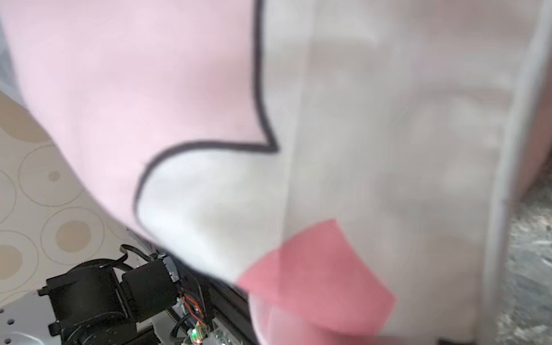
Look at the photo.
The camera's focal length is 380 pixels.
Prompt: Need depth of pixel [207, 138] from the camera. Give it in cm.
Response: 6.7 centimetres

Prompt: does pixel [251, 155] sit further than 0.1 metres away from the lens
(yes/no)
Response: no

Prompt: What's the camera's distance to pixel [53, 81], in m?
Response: 0.083 metres

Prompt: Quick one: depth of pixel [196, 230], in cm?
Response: 7.9 centimetres

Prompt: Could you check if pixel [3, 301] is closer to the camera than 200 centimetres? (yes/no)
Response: yes

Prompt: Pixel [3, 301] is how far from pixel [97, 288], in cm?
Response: 35.5 centimetres

